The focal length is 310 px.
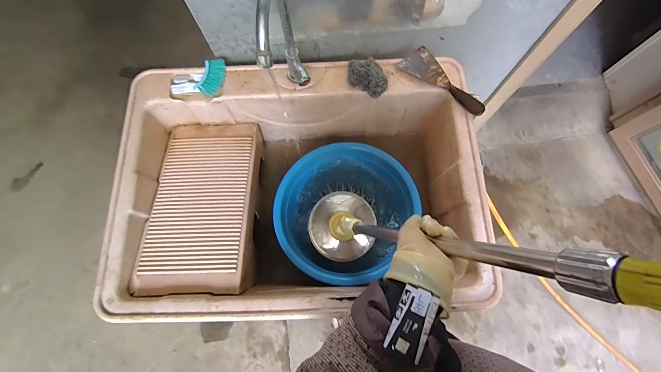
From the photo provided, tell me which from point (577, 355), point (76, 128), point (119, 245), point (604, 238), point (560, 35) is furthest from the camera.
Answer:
point (76, 128)

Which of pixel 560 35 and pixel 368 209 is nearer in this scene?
pixel 368 209

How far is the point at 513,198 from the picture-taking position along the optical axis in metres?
1.433

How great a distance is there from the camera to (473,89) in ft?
3.315

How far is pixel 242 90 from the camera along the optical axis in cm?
71.3

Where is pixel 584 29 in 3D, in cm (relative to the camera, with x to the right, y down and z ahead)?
(124.4, -76.9, 151.0)

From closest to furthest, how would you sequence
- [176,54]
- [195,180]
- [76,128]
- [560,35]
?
1. [195,180]
2. [560,35]
3. [76,128]
4. [176,54]

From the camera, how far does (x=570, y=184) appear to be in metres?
1.462

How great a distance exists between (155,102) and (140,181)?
0.614 feet

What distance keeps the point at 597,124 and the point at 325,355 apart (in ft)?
6.134

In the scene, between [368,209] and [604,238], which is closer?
[368,209]

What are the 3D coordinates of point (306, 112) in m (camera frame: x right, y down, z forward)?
(-0.059, -0.183, 0.770)

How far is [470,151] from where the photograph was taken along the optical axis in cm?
65.8

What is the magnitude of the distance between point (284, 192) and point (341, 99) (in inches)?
10.56

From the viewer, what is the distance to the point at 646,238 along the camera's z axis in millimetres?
1402

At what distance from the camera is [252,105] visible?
2.424ft

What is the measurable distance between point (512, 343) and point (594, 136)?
1.085 m

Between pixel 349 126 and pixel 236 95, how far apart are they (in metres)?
0.311

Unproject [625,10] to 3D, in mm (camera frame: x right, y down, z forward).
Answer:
(1493, -887, 1556)

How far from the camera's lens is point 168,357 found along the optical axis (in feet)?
4.209

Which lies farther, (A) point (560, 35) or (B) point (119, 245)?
(A) point (560, 35)

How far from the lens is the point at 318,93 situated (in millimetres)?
712

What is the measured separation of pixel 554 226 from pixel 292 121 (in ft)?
4.389
